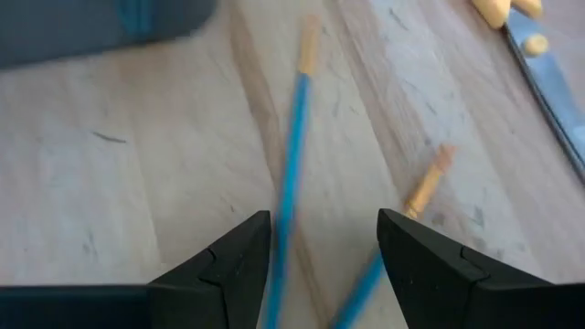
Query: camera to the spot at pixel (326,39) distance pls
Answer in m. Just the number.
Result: 0.135
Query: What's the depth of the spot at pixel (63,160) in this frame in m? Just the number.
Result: 0.111
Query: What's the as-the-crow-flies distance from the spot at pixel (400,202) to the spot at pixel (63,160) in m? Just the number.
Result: 0.132
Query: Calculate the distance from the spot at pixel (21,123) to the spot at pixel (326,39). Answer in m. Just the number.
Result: 0.128
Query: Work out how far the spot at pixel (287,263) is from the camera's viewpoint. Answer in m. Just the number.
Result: 0.110
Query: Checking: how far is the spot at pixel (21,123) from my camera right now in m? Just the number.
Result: 0.112
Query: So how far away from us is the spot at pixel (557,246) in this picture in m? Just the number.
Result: 0.123
